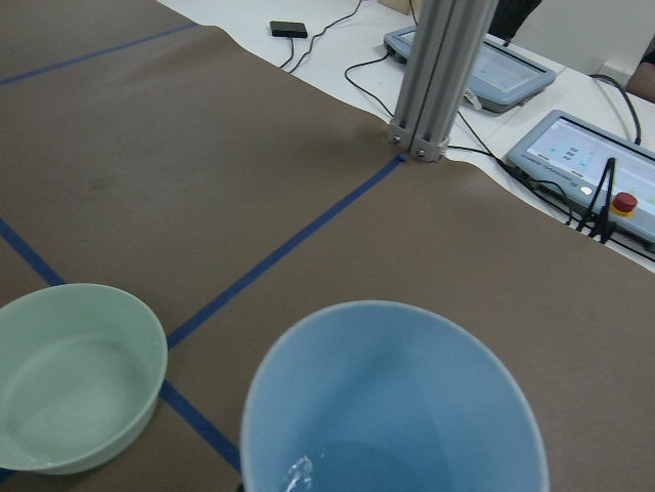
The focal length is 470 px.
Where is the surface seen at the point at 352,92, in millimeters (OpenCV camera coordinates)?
(39, -241, 751)

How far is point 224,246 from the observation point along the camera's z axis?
0.414 meters

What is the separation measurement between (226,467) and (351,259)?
20.0 centimetres

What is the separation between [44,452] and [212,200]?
0.247m

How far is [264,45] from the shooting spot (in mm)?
809

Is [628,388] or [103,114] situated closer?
[628,388]

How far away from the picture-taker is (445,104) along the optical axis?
0.508 meters

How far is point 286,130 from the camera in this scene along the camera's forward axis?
21.49 inches

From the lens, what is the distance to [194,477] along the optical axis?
0.281 metres

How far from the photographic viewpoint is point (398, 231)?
456 millimetres

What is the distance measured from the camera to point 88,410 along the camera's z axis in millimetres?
297

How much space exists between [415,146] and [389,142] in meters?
0.030

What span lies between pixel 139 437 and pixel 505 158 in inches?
23.86

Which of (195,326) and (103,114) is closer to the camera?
(195,326)

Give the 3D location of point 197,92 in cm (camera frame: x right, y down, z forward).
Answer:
(-16.1, -18.6, 58.0)

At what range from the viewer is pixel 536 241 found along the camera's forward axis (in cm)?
47.2

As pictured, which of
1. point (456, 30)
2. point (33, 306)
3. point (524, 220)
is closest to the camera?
point (33, 306)

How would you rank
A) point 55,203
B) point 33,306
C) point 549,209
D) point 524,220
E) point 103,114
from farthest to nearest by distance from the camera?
point 549,209 → point 103,114 → point 524,220 → point 55,203 → point 33,306

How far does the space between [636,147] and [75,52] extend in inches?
32.76

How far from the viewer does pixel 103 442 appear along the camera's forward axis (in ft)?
0.930

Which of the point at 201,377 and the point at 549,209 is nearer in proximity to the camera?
the point at 201,377

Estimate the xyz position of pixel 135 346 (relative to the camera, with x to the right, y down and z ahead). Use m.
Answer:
(-0.133, 0.071, 0.327)

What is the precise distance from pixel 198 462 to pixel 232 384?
0.179ft
